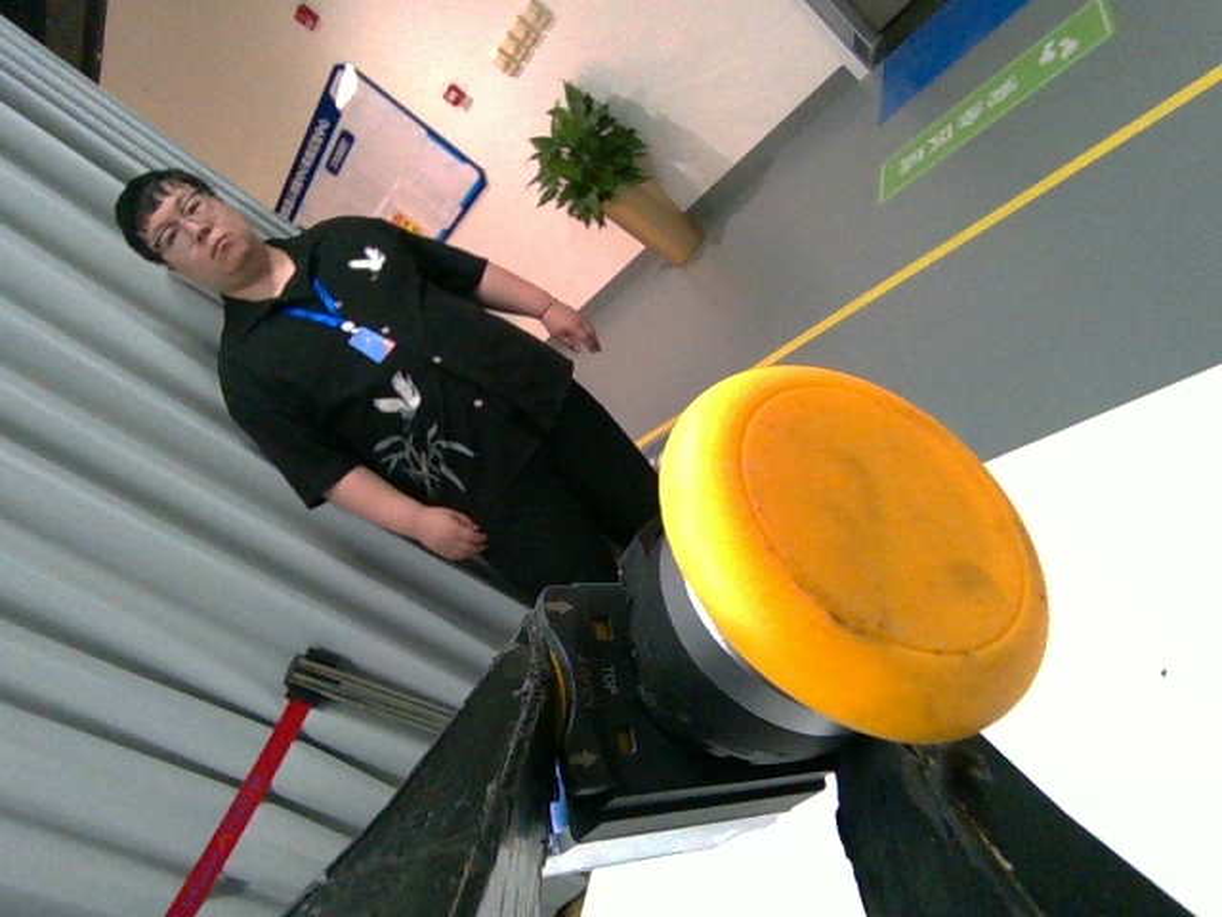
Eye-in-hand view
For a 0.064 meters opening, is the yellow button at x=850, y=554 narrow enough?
Yes.

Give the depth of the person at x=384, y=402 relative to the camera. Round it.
About 126 centimeters.

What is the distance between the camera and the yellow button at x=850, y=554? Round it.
About 7 centimeters.

